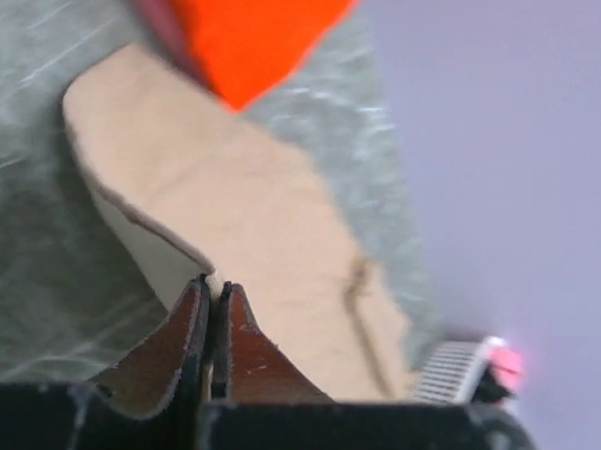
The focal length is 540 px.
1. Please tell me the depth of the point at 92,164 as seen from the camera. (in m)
0.337 metres.
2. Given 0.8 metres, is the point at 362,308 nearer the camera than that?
Yes.
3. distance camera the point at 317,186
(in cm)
57.1 centimetres.
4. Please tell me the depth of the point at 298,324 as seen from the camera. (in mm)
562 millimetres.
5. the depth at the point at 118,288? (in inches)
14.8 inches.
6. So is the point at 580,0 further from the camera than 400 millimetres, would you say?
Yes.
